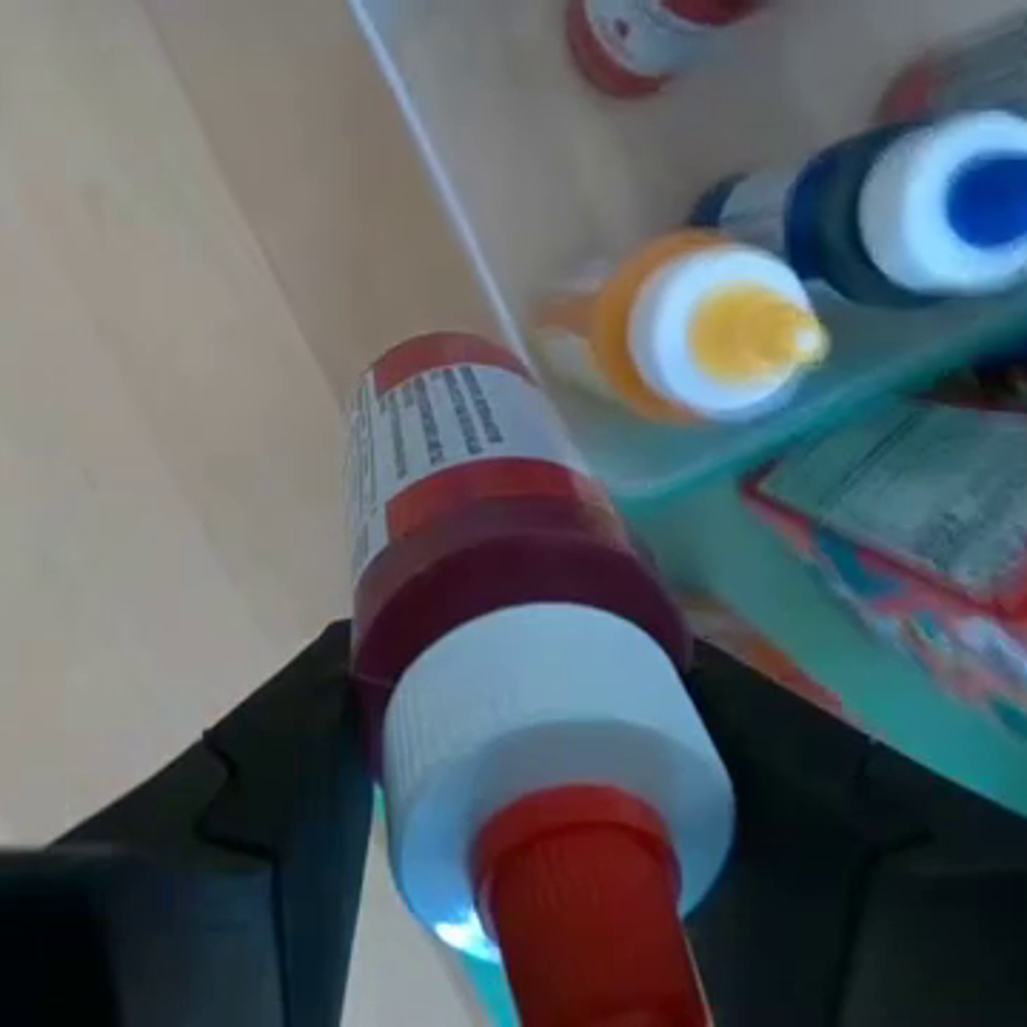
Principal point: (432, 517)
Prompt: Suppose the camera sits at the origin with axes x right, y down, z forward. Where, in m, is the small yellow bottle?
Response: (0.041, -0.029, 0.151)

